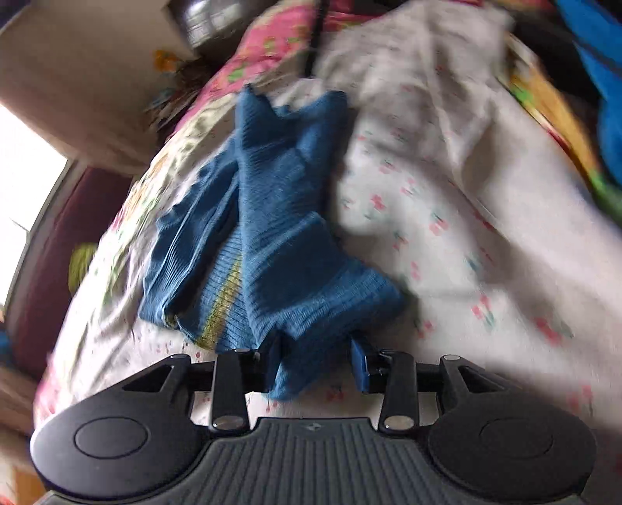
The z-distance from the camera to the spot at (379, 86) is 11.3 inches.
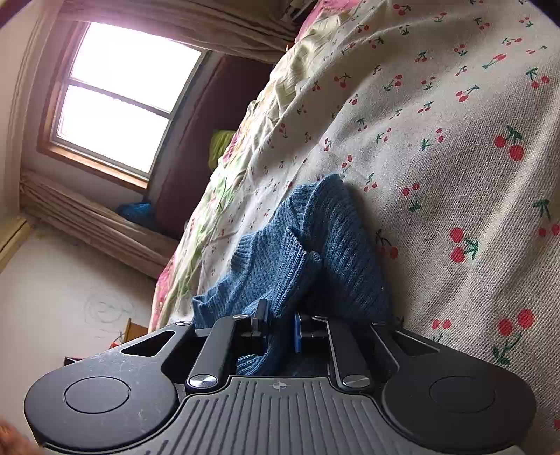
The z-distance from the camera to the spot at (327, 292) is 4.8 inches.
